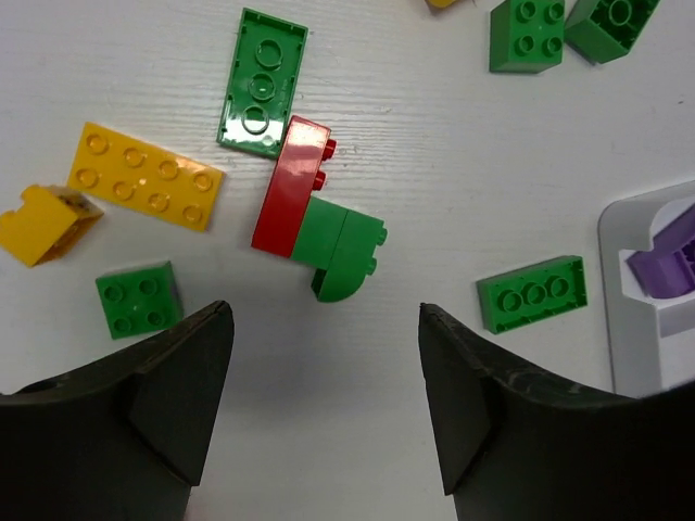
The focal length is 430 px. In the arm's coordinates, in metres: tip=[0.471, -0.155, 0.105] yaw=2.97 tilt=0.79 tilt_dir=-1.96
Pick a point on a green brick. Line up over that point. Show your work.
Green brick: at (272, 42)
Where the gripper would land: (296, 275)
Error right in the image ≈ -0.013 m
Error up in the image ≈ 0.116 m
Image right, in the arm's axes = (cos(yaw), sin(yaw)) = (cos(2.97), sin(2.97)) = (-0.985, 0.171)
Image up, in the arm's axes = (-sin(yaw), cos(yaw)) = (-0.171, -0.985)
Move = error right * image right + error up * image up = -0.013 * (-0.985, 0.171) + 0.116 * (-0.171, -0.985) = (-0.007, -0.116) m
Target = tip + move = (0.471, -0.155) + (-0.007, -0.116) = (0.464, -0.271) m
Distance to move = sqrt((-0.007)^2 + (-0.116)^2) = 0.116 m
Lined up already (within 0.02 m)? 0.116 >= 0.02, so no
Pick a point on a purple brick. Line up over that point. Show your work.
Purple brick: at (665, 270)
Where the gripper would land: (296, 275)
Error right in the image ≈ 0.218 m
Error up in the image ≈ 0.001 m
Image right, in the arm's axes = (cos(yaw), sin(yaw)) = (cos(2.97), sin(2.97)) = (-0.985, 0.171)
Image up, in the arm's axes = (-sin(yaw), cos(yaw)) = (-0.171, -0.985)
Move = error right * image right + error up * image up = 0.218 * (-0.985, 0.171) + 0.001 * (-0.171, -0.985) = (-0.215, 0.036) m
Target = tip + move = (0.471, -0.155) + (-0.215, 0.036) = (0.256, -0.119) m
Distance to move = sqrt((-0.215)^2 + 0.036^2) = 0.218 m
Lined up already (within 0.02 m)? 0.218 >= 0.02, so no
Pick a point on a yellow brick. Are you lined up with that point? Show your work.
Yellow brick: at (124, 170)
Where the gripper would land: (296, 275)
Error right in the image ≈ -0.081 m
Error up in the image ≈ 0.054 m
Image right, in the arm's axes = (cos(yaw), sin(yaw)) = (cos(2.97), sin(2.97)) = (-0.985, 0.171)
Image up, in the arm's axes = (-sin(yaw), cos(yaw)) = (-0.171, -0.985)
Move = error right * image right + error up * image up = -0.081 * (-0.985, 0.171) + 0.054 * (-0.171, -0.985) = (0.071, -0.067) m
Target = tip + move = (0.471, -0.155) + (0.071, -0.067) = (0.542, -0.222) m
Distance to move = sqrt(0.071^2 + (-0.067)^2) = 0.098 m
Lined up (within 0.02 m)? 0.098 >= 0.02, so no
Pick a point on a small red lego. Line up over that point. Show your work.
Small red lego: at (307, 147)
Where the gripper would land: (296, 275)
Error right in the image ≈ 0.001 m
Error up in the image ≈ 0.065 m
Image right, in the arm's axes = (cos(yaw), sin(yaw)) = (cos(2.97), sin(2.97)) = (-0.985, 0.171)
Image up, in the arm's axes = (-sin(yaw), cos(yaw)) = (-0.171, -0.985)
Move = error right * image right + error up * image up = 0.001 * (-0.985, 0.171) + 0.065 * (-0.171, -0.985) = (-0.012, -0.064) m
Target = tip + move = (0.471, -0.155) + (-0.012, -0.064) = (0.459, -0.219) m
Distance to move = sqrt((-0.012)^2 + (-0.064)^2) = 0.065 m
Lined up already (within 0.02 m)? 0.065 >= 0.02, so no
